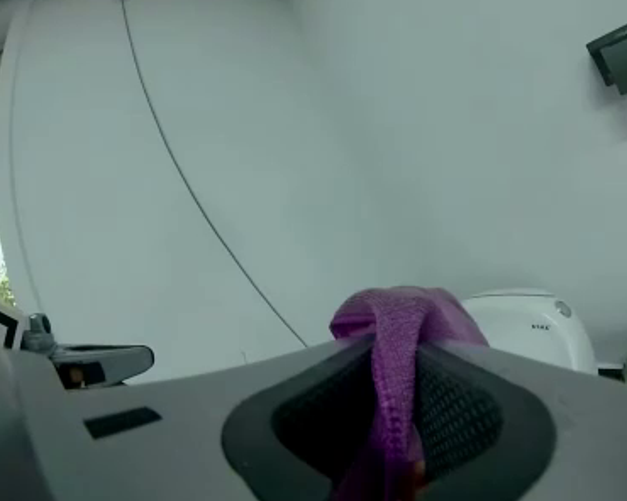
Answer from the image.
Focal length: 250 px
Query: Depth reading at the surface at (209, 334)? Round it.
Result: ~96 centimeters
Query: I'm trying to figure out if the surface at (377, 312) or the surface at (266, 87) is closer to the camera. Which?
Result: the surface at (377, 312)
Query: For this image, is the surface at (604, 209) less than 26 centimeters away from the camera? (yes/no)
Result: no
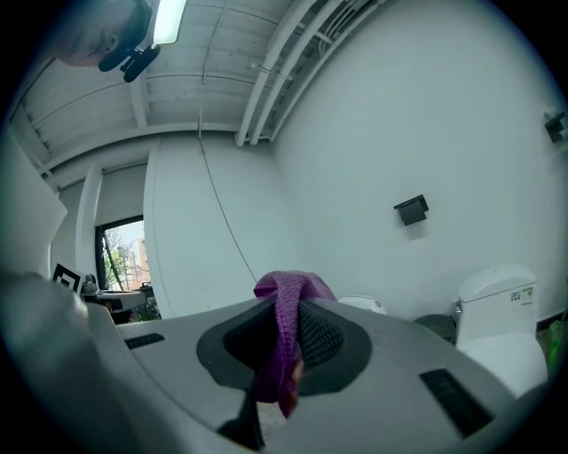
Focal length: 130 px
Query: Depth reading at the surface at (336, 238)? Round it.
Result: ~121 centimeters
Query: I'm trying to figure out if the surface at (253, 278) or the cloth at (286, 329) is closer to the camera. Which?
Result: the cloth at (286, 329)
Query: For this image, is the surface at (215, 170) less than 200 centimeters away from the camera? (yes/no)
Result: yes
